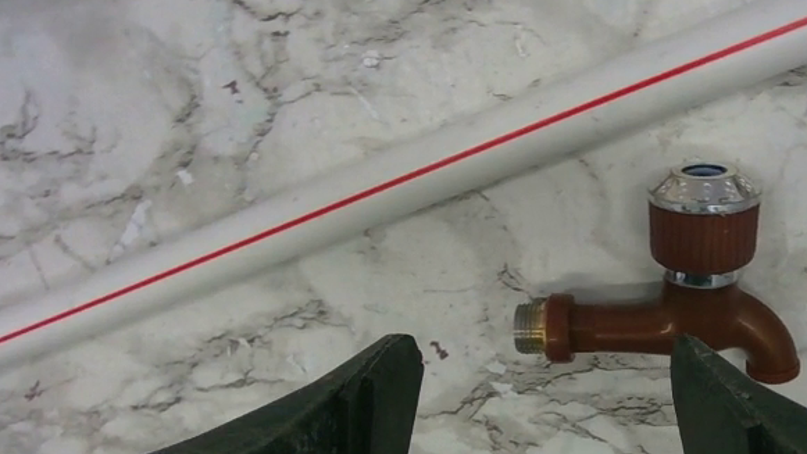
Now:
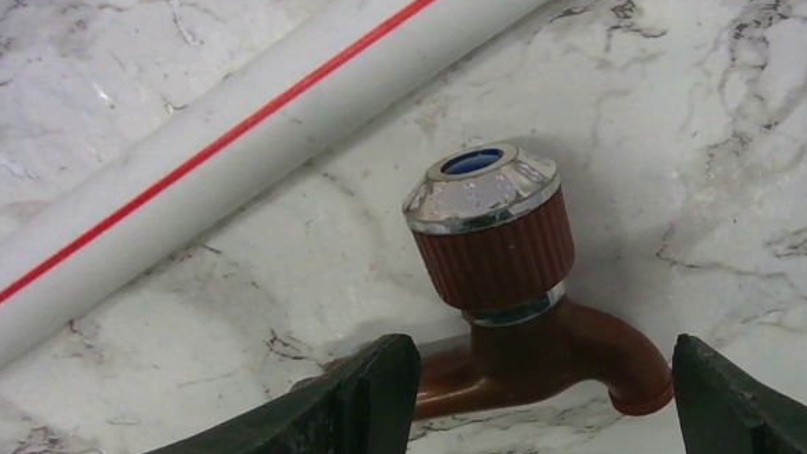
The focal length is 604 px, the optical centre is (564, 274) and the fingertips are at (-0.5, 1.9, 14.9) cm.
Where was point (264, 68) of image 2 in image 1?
[585, 81]
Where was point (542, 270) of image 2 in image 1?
[736, 254]
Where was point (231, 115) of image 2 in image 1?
[553, 107]
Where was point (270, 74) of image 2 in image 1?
[588, 86]
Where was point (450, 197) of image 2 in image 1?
[692, 189]
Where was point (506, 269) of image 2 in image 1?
[715, 246]
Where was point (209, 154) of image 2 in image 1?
[529, 130]
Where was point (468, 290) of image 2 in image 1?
[682, 255]
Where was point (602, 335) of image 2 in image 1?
[755, 317]
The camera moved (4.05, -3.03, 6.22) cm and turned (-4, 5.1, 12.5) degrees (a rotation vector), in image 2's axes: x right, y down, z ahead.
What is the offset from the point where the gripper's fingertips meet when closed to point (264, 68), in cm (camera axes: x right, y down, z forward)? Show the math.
Same point in image 1: (585, 81)
Lens distortion: small
With the camera's turn undone = (585, 81) rotated by (4, -5.1, -12.5) degrees = (483, 39)
Shift in x = 483 − 264 = 219 px
Pixels from centre = 483 − 564 = -81 px
Depth = (focal length × move right − pixels from centre × move ahead) / shift = (604 × 4.05 − (-81) × 6.22) / 219 = (2446.2 − (-503.82)) / 219 = 2950.02 / 219 = 13.5 cm
Right of the camera = (x − centre x) × depth / focal length = (264 − 564) × 13.5 / 604 = -6.7 cm
Down from the camera = (y − centre y) × depth / focal length = (68 − 274) × 13.5 / 604 = -4.6 cm
Offset = (right, down, depth) − fingertips = (-6.7, -4.6, 13.5) − (-0.5, 1.9, 14.9) = (-6.2, -6.5, -1.4) cm
Is that point where the fingertips would close? no
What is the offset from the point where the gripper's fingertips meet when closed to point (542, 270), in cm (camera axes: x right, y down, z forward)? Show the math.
Same point in image 1: (736, 254)
Lens distortion: small
With the camera's turn undone = (736, 254) rotated by (4, -5.1, -12.5) degrees = (668, 182)
Shift in x = 668 − 542 = 126 px
Pixels from centre = 668 − 564 = 104 px
Depth = (focal length × move right − pixels from centre × move ahead) / shift = (604 × 4.05 − 104 × 6.22) / 126 = (2446.2 − 646.88) / 126 = 1799.32 / 126 = 14.3 cm
Right of the camera = (x − centre x) × depth / focal length = (542 − 564) × 14.3 / 604 = -0.5 cm
Down from the camera = (y − centre y) × depth / focal length = (270 − 274) × 14.3 / 604 = -0.1 cm
Offset = (right, down, depth) − fingertips = (-0.5, -0.1, 14.3) − (-0.5, 1.9, 14.9) = (0.0, -2.0, -0.6) cm
Is that point where the fingertips would close? maybe
